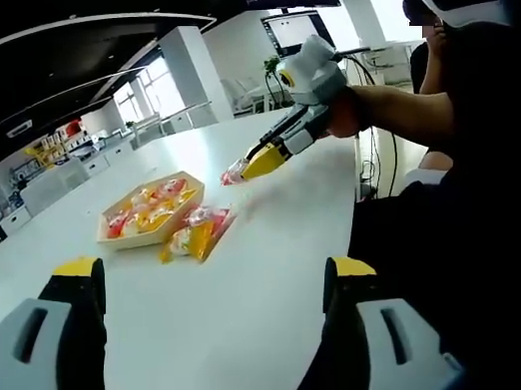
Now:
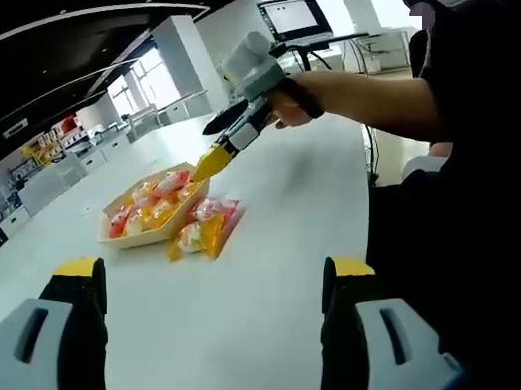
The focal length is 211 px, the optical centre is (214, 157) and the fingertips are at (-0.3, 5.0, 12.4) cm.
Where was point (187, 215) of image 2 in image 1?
[180, 220]
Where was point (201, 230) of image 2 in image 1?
[191, 235]
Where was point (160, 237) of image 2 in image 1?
[154, 240]
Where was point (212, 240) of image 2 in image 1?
[201, 244]
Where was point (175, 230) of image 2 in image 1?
[168, 234]
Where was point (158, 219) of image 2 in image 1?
[153, 223]
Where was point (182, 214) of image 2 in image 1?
[175, 220]
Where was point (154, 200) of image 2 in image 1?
[152, 206]
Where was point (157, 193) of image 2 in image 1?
[155, 199]
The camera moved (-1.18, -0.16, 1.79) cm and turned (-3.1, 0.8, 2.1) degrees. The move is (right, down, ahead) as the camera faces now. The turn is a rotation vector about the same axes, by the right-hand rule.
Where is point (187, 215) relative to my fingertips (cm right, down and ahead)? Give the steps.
In image 1: (180, 220)
Lens distortion: small
With the camera's turn undone = (180, 220) rotated by (3.1, -0.8, -2.1) degrees = (180, 209)
Shift in x = 180 - 187 = -7 px, too small to triangulate
Depth by eye ≈ 26.4 cm
Right of the camera ≈ -3.5 cm
Down from the camera ≈ 7.5 cm
From the fingertips = (right, down, depth) - fingertips = (-3.5, 7.5, 26.4) - (-0.3, 5.0, 12.4) = (-3.2, 2.5, 14.0) cm
If I closed now, would that point be between the fingertips? no
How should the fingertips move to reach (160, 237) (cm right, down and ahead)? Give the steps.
In image 1: (154, 240)
Lens distortion: small
With the camera's turn undone = (154, 240) rotated by (3.1, -0.8, -2.1) degrees = (155, 230)
Shift in y = 230 - 237 = -7 px, too small to triangulate
Depth by eye ≈ 24.5 cm
Right of the camera ≈ -6.8 cm
Down from the camera ≈ 10.2 cm
From the fingertips = (right, down, depth) - fingertips = (-6.8, 10.2, 24.5) - (-0.3, 5.0, 12.4) = (-6.5, 5.2, 12.1) cm
If I closed now, would that point be between the fingertips? no
